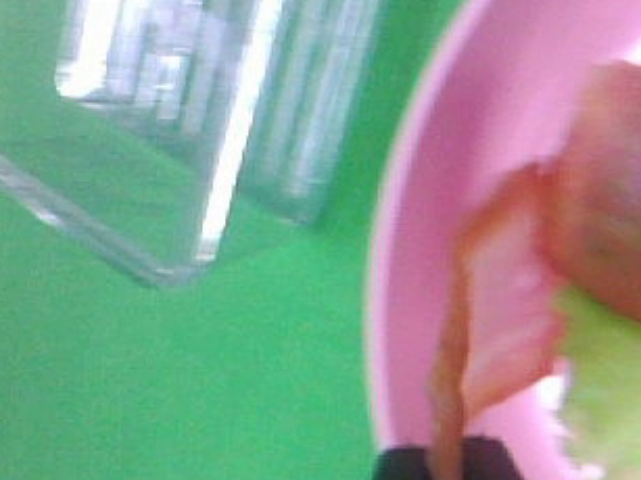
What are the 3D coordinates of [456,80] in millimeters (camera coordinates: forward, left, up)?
(214, -28, 33)

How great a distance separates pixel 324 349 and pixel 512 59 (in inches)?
4.18

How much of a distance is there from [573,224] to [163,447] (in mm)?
182

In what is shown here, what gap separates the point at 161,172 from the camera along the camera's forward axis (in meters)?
0.32

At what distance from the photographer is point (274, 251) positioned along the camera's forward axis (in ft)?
0.96

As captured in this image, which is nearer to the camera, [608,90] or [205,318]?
[608,90]

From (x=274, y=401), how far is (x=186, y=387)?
0.122 ft

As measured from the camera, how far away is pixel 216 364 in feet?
1.03

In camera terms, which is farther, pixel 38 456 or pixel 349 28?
pixel 38 456

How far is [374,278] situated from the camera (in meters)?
0.23

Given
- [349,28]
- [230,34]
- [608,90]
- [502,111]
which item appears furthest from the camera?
[230,34]

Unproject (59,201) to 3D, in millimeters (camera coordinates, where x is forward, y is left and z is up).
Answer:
(278, 67, 10)

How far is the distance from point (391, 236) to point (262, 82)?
0.08 metres

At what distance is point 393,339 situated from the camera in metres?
0.23

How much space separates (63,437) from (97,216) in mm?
125

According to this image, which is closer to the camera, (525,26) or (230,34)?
(525,26)

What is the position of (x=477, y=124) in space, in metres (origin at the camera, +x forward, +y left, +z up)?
(0.218, -0.033, 0.025)

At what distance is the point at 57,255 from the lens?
0.36 meters

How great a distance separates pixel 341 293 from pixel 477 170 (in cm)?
7.0

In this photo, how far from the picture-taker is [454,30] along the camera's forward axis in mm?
212

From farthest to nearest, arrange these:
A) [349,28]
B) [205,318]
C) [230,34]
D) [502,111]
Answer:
[205,318], [230,34], [349,28], [502,111]

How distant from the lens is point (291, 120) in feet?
0.92

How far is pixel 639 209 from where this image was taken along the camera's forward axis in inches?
7.44
